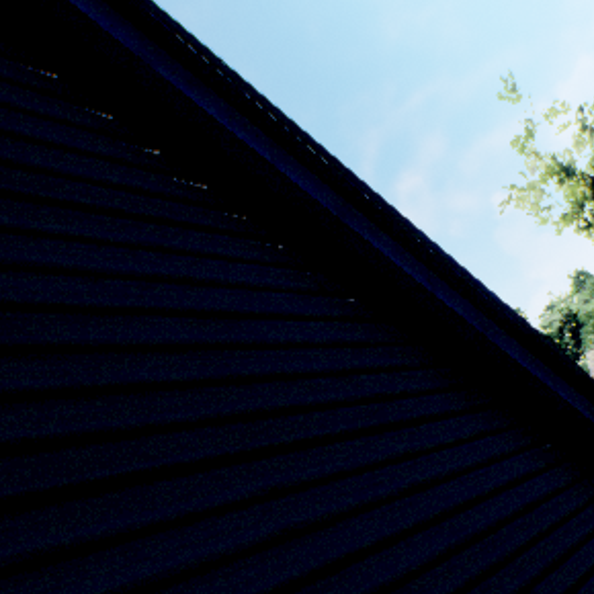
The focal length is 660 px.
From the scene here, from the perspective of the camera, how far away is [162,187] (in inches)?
122

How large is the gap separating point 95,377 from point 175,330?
0.44 metres

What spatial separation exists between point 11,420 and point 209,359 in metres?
0.81

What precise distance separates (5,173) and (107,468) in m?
1.17

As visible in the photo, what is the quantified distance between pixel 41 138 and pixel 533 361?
273 cm

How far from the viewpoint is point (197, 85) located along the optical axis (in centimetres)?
300

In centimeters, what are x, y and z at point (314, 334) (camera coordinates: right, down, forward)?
(10, 20, 315)

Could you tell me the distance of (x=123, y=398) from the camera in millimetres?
2199

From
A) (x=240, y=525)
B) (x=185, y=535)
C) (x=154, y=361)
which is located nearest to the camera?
(x=185, y=535)

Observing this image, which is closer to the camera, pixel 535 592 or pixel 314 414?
pixel 314 414

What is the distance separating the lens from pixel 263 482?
2.34 metres

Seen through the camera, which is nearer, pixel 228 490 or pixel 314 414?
pixel 228 490

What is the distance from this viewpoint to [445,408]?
11.6ft

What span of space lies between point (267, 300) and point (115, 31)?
4.03ft

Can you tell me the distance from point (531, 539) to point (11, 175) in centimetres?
292

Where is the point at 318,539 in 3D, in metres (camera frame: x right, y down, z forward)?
(0.08, 0.89, 2.33)

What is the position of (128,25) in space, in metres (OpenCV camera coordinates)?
(-0.67, -1.09, 2.91)

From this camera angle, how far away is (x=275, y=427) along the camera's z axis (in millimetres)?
2567

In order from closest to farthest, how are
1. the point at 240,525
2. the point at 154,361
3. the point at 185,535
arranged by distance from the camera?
the point at 185,535 → the point at 240,525 → the point at 154,361

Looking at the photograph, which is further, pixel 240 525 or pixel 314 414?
pixel 314 414

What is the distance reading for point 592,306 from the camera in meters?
74.2

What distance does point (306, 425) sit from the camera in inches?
106

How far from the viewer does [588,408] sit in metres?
3.85
